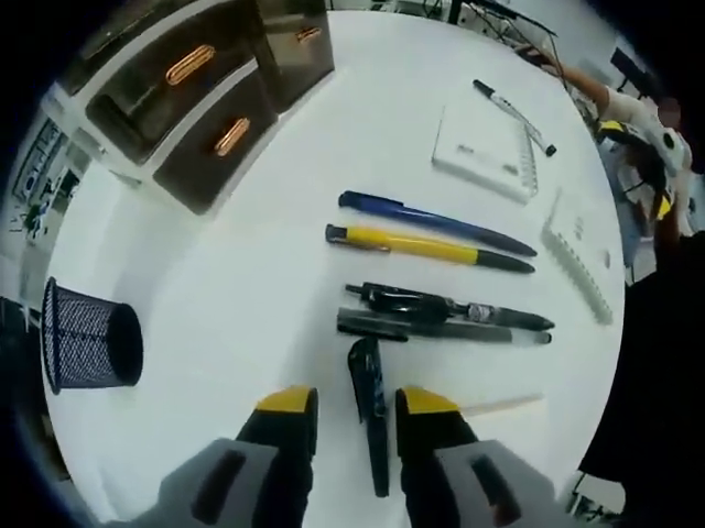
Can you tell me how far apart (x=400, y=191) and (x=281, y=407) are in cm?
14.4

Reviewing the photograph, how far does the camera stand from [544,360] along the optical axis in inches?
4.61

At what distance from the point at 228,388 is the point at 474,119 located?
291 mm

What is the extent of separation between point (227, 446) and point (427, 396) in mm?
87

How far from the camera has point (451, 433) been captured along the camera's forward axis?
0.07 metres

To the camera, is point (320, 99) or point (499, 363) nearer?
point (499, 363)

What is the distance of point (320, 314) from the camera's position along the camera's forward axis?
13.2 centimetres

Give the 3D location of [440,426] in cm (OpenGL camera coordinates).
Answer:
(3.2, -5.6, -7.2)

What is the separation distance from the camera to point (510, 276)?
0.13m

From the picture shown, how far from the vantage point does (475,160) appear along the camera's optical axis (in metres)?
0.14

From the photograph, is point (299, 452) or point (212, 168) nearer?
point (299, 452)

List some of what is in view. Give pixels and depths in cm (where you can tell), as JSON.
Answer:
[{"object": "dark pen", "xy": [372, 414], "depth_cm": 11.2}, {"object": "blue pen", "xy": [434, 220], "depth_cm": 13.6}, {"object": "mesh pen cup", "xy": [88, 339]}, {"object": "white tabletop", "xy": [253, 274], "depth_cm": 13.9}, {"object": "yellow pen", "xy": [423, 248], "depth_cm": 13.3}]

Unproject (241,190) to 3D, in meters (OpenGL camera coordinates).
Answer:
(-0.089, 0.069, -0.154)

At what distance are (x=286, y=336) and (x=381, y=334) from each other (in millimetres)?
55

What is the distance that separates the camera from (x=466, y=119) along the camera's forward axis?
0.15 metres

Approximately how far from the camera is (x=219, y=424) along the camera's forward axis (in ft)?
0.38

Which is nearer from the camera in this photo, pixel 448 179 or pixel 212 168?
pixel 212 168

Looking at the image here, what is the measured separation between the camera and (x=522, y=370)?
0.12 meters
